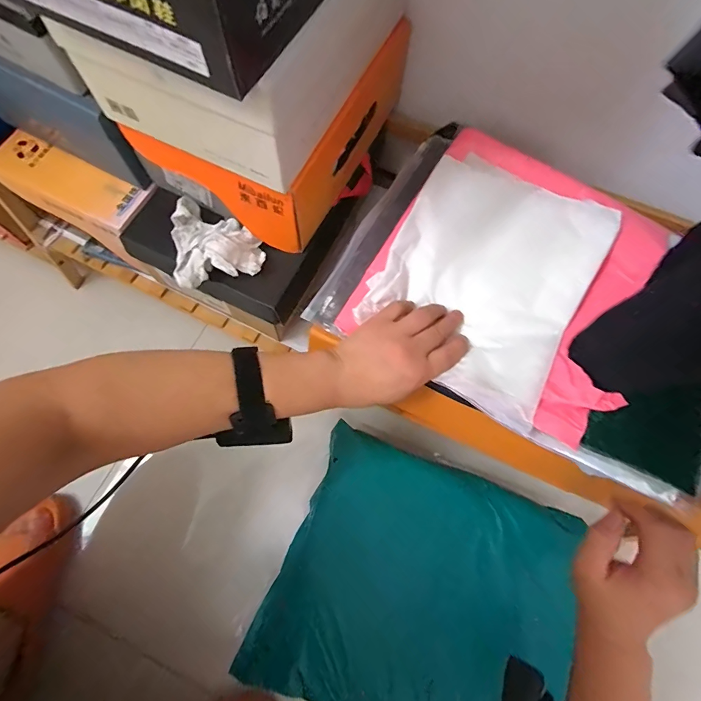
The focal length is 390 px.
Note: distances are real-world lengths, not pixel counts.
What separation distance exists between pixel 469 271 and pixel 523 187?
0.376ft

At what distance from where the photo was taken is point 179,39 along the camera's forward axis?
24.3 centimetres

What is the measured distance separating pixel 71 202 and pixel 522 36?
0.574 meters

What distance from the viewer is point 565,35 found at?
0.448m

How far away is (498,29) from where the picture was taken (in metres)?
0.445

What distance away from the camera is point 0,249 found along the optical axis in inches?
28.81

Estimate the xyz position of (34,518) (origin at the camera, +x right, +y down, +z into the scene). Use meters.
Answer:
(-0.443, 0.236, 0.548)

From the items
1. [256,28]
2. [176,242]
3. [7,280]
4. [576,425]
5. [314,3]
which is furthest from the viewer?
[7,280]

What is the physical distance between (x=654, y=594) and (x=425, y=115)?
562 mm

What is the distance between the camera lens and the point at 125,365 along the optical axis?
285 mm

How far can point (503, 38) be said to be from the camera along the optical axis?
45.3 centimetres

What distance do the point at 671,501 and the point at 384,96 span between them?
0.526m

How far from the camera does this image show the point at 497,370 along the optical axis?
387 millimetres

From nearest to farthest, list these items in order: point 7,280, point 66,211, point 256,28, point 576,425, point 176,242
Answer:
point 256,28 < point 576,425 < point 176,242 < point 66,211 < point 7,280

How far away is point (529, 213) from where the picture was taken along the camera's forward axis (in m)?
0.425

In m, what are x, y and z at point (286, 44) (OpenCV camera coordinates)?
(-0.046, -0.218, 0.278)

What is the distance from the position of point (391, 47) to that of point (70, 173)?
42.3cm

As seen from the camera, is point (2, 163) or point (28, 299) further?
point (28, 299)

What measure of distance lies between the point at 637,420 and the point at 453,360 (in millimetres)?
170

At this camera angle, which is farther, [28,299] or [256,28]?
[28,299]

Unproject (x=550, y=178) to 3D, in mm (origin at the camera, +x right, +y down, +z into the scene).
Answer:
(225, -193, 438)

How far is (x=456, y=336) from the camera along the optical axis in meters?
0.396

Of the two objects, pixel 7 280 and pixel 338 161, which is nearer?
pixel 338 161
